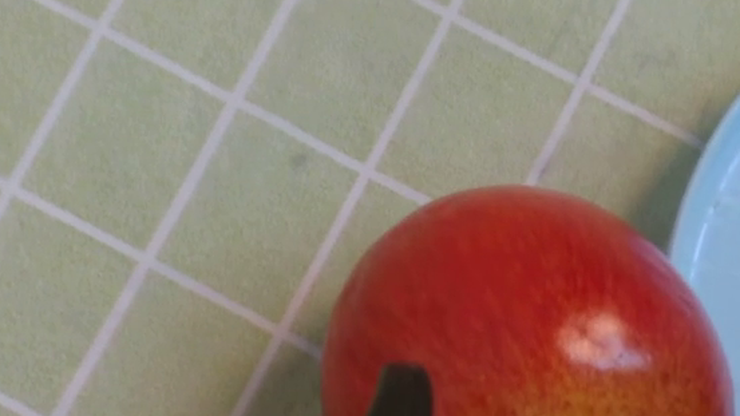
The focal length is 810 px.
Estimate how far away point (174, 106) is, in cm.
21.7
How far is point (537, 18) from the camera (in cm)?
21.9
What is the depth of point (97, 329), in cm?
21.1
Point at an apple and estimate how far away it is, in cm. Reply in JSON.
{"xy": [535, 352], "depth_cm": 13.6}
